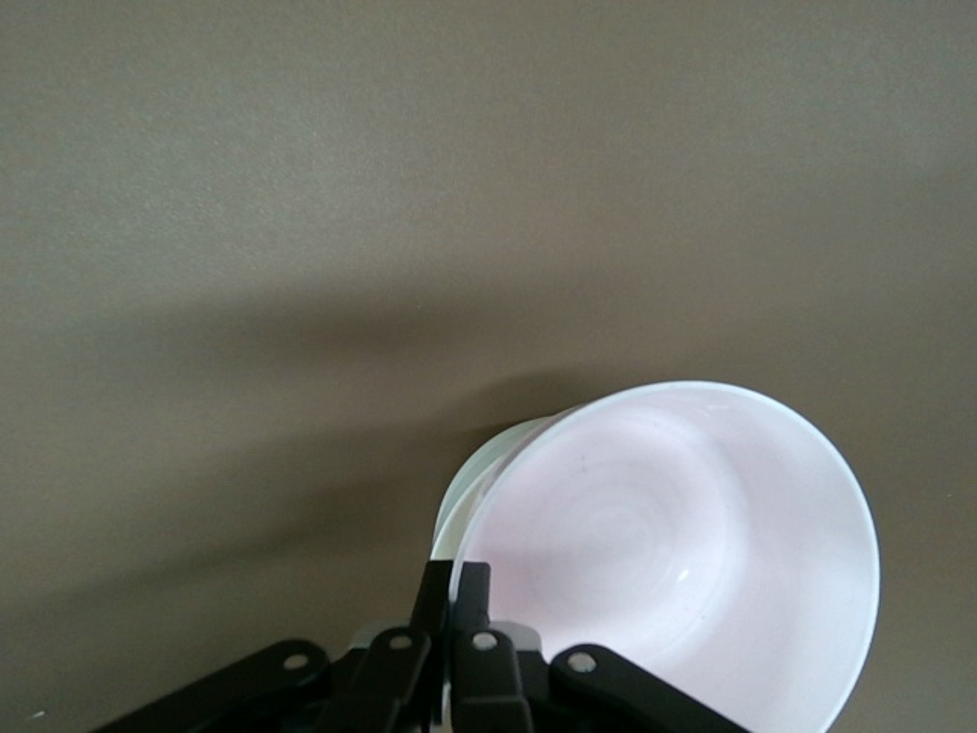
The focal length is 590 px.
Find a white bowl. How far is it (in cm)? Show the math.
Pixel: (680, 526)
Endpoints: (470, 461), (877, 606)
Apparent span = sqrt((877 - 470)**2 + (606 - 461)**2) = 432 px
Actual span ~ 13.5 cm
Distance from the camera = focal length * actual span / apparent span = 590 * 13.5 / 432 = 18.4 cm
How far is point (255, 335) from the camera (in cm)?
20.1
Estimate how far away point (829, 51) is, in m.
0.24
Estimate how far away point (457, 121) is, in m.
0.20
